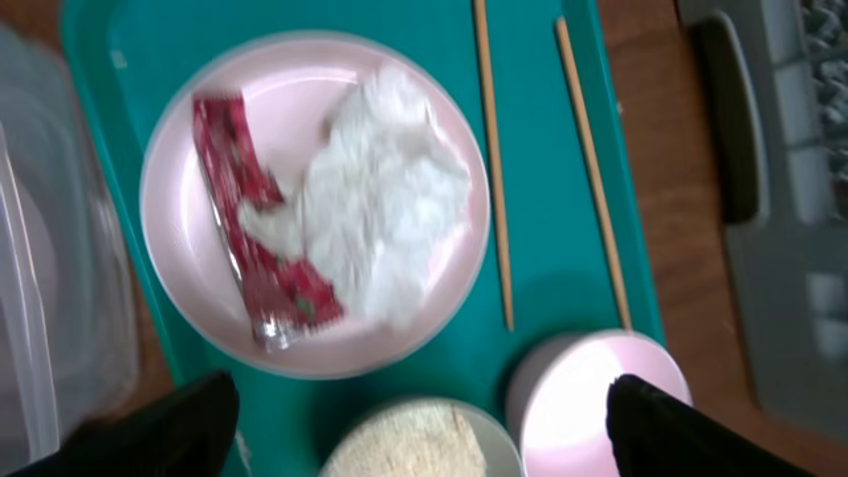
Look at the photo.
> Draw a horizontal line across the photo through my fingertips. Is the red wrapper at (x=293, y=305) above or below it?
In the photo, the red wrapper at (x=293, y=305) is above the fingertips.
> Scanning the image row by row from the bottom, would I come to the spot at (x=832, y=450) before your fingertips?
Yes.
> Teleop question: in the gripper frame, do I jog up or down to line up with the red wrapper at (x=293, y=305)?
For pointing at the red wrapper at (x=293, y=305), the required vertical shift in gripper coordinates is down.
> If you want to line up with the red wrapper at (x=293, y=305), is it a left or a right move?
Pretty sure it's left.
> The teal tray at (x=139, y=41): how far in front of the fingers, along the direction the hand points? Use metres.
0.180 metres ahead.
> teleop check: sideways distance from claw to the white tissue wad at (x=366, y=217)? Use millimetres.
32 millimetres left, approximately.
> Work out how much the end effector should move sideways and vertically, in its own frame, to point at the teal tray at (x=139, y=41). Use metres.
To line the gripper up with the teal tray at (x=139, y=41) in its own frame, it should move 0.152 metres left and 0.067 metres up.
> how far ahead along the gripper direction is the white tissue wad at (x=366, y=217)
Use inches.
The white tissue wad at (x=366, y=217) is 5.9 inches ahead.
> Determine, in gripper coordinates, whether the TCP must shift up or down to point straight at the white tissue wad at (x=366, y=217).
To aim directly at the white tissue wad at (x=366, y=217), the end effector must shift, in its own frame, down.
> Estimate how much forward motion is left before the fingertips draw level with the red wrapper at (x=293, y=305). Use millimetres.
About 122 millimetres, forward only.
